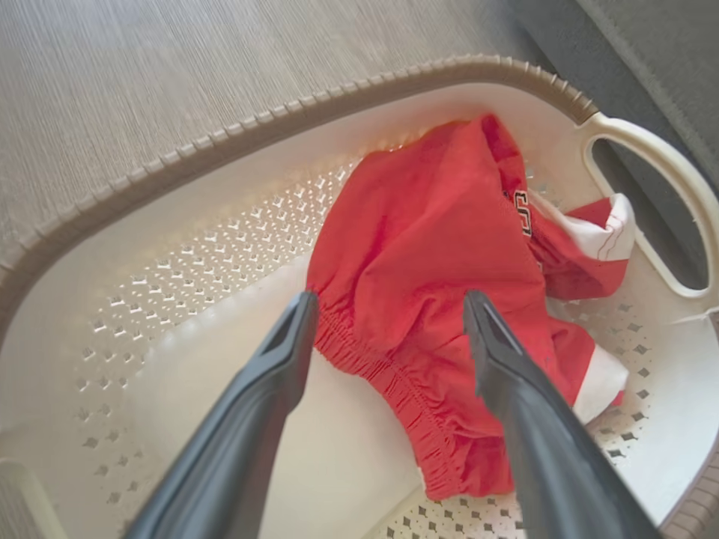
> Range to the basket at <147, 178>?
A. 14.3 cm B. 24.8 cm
A.
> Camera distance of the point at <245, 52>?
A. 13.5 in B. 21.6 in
A.
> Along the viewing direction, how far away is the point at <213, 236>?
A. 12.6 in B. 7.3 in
B.
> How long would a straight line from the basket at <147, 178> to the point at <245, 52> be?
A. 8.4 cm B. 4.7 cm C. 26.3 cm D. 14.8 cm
C.
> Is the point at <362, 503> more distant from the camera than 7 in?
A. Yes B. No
A.
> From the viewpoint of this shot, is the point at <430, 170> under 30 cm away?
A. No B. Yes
B.
